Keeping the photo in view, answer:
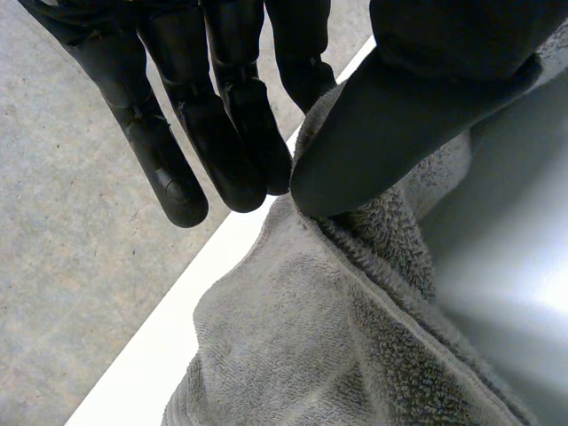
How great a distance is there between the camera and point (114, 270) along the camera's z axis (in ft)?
2.130

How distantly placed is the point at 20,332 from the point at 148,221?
0.915ft

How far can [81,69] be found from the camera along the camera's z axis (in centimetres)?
62.0

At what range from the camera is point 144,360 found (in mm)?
530

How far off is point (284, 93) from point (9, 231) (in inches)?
23.27

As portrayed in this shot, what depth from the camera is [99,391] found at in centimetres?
59.1

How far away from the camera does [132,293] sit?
664mm

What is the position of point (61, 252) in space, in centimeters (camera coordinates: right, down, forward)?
(-39.6, 6.5, 61.3)

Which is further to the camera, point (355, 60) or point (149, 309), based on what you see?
point (355, 60)

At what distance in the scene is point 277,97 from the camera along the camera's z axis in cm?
78.3

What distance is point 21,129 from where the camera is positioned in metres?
0.584

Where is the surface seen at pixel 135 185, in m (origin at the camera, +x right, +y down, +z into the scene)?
(-0.285, -0.059, 0.662)

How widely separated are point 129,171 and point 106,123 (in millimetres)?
95

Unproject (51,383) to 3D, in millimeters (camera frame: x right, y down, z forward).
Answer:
(-412, 298, 611)

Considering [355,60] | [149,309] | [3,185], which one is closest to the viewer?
[3,185]

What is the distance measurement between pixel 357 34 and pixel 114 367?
916mm

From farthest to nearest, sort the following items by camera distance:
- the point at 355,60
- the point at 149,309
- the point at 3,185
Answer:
1. the point at 355,60
2. the point at 149,309
3. the point at 3,185

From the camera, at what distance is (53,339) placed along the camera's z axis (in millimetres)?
611

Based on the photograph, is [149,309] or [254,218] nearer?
[254,218]

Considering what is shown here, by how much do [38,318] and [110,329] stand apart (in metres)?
0.118

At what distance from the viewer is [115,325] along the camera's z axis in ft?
2.143

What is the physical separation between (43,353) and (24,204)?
0.262 meters

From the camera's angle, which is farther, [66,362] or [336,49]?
[336,49]
